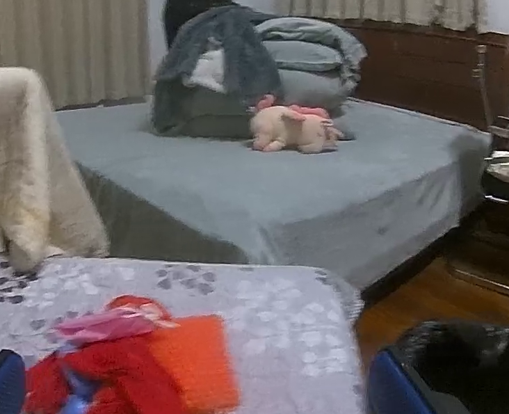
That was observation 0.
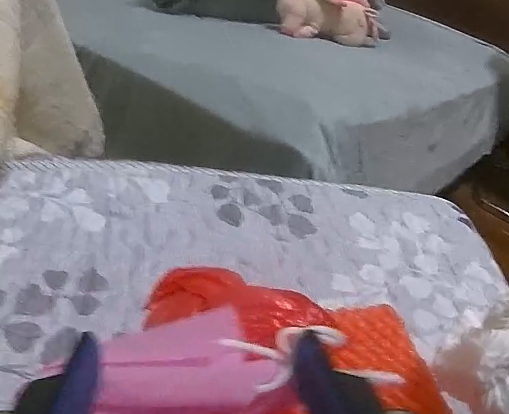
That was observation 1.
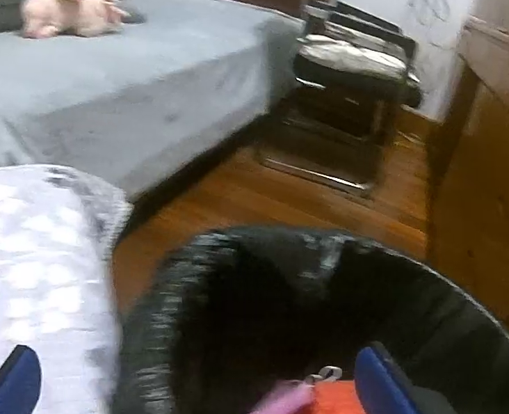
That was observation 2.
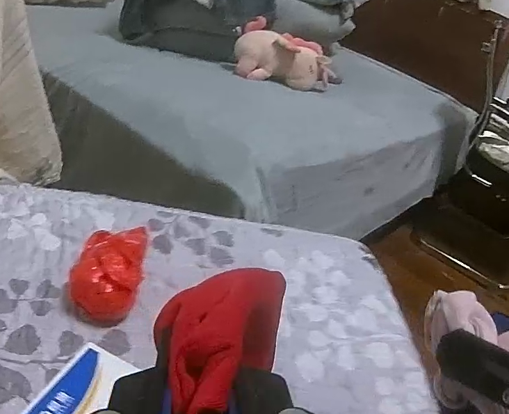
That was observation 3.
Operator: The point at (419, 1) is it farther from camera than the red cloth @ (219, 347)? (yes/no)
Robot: yes
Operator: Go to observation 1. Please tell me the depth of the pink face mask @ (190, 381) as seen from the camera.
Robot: 0.11 meters
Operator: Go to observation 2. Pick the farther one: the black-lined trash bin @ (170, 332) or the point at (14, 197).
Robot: the point at (14, 197)
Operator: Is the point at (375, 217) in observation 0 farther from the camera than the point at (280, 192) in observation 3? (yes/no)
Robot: yes
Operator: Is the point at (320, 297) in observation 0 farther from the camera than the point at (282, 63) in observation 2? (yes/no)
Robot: no
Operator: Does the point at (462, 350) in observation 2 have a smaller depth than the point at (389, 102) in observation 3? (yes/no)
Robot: yes
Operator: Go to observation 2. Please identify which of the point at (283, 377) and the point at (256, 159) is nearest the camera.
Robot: the point at (283, 377)
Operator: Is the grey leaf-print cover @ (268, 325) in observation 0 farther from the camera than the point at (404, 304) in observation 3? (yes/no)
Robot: no
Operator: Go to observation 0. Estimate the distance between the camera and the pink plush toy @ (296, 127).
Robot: 1.44 meters
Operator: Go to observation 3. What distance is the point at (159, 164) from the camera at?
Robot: 0.74 meters
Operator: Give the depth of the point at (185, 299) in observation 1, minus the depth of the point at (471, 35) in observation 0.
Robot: -1.99 meters
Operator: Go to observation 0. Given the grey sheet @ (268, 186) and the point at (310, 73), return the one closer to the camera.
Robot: the grey sheet @ (268, 186)
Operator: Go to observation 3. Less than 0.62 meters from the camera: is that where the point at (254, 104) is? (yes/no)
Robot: no
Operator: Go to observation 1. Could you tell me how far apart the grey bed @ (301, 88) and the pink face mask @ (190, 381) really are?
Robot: 0.65 meters
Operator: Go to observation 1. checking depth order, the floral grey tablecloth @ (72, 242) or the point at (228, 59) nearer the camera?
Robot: the floral grey tablecloth @ (72, 242)
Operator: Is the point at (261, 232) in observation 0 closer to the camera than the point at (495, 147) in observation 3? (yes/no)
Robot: yes
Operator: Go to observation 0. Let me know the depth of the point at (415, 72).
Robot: 2.44 meters
